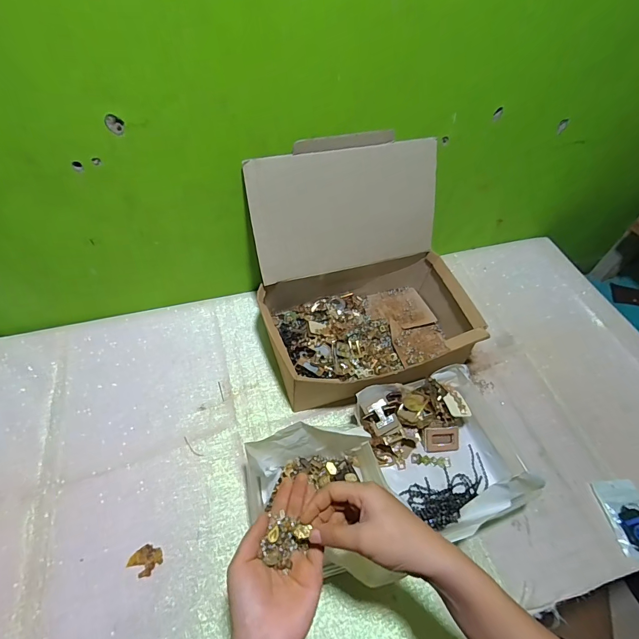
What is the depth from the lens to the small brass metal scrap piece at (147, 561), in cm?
47.0
